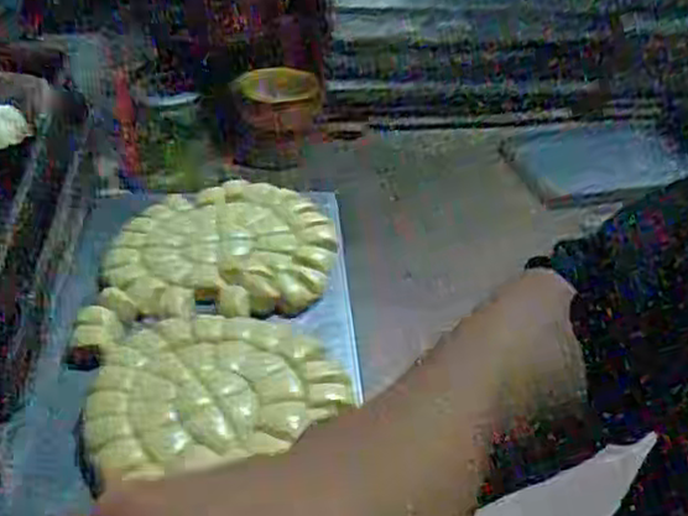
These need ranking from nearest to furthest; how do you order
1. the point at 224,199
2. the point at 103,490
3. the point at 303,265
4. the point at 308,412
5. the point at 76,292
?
1. the point at 103,490
2. the point at 308,412
3. the point at 76,292
4. the point at 303,265
5. the point at 224,199

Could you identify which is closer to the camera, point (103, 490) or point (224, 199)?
point (103, 490)

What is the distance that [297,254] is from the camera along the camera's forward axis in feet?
2.792

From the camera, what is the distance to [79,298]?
0.753 m

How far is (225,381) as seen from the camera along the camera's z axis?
27.38 inches

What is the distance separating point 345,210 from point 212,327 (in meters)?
0.170

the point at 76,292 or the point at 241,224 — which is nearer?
the point at 76,292

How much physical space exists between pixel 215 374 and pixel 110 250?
22.0cm

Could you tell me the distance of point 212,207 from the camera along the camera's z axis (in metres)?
0.909

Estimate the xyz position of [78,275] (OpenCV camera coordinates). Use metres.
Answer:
(-0.260, 0.017, 0.784)

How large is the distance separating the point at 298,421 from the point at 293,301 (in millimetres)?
171

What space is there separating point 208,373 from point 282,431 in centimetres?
8.8

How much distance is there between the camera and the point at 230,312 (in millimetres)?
783

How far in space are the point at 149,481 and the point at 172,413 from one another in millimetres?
71

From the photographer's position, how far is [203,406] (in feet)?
2.197

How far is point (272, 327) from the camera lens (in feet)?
2.527

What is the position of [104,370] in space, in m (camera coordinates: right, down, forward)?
(-0.206, 0.097, 0.690)

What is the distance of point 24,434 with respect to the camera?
59.9cm

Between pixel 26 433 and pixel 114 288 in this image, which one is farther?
pixel 114 288

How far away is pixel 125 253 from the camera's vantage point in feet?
2.729

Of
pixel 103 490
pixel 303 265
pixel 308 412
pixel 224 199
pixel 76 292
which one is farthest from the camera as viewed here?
pixel 224 199

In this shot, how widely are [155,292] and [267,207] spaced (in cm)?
18.5

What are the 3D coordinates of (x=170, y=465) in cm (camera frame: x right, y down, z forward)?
(-13.2, 15.8, 61.5)
